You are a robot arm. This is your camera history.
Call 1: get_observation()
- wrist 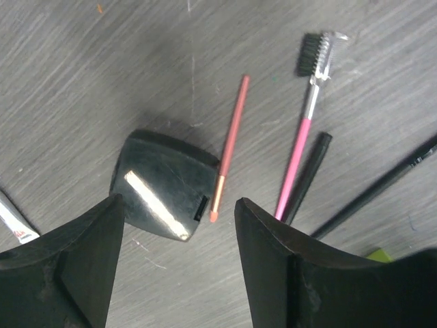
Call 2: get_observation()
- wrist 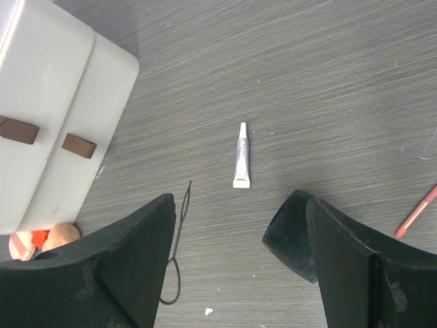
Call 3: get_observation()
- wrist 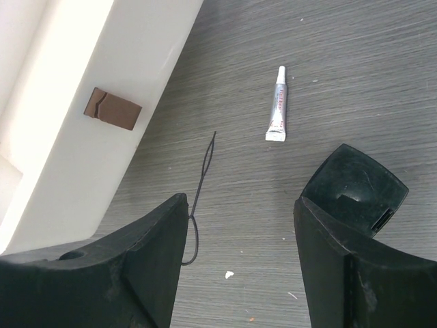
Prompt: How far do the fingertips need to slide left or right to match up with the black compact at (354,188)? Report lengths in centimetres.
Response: right by 9.0 centimetres

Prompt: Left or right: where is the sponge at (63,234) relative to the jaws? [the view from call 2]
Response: left

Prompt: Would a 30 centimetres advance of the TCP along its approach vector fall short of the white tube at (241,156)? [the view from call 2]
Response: no

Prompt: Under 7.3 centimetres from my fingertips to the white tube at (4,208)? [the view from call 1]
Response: no

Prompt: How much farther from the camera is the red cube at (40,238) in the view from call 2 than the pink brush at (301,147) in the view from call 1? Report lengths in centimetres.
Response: 22.0 centimetres

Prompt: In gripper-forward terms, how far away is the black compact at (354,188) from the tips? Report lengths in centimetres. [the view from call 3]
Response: approximately 5.6 centimetres

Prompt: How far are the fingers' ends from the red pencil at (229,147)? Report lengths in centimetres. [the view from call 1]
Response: approximately 6.5 centimetres

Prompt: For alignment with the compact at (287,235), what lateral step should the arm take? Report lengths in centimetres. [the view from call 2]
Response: right by 4.3 centimetres

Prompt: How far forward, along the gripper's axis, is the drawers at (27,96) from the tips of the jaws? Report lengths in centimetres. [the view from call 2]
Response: approximately 16.7 centimetres

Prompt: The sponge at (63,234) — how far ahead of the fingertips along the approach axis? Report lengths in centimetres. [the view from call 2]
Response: approximately 10.2 centimetres

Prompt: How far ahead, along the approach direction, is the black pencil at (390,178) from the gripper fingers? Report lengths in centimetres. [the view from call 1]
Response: approximately 3.3 centimetres

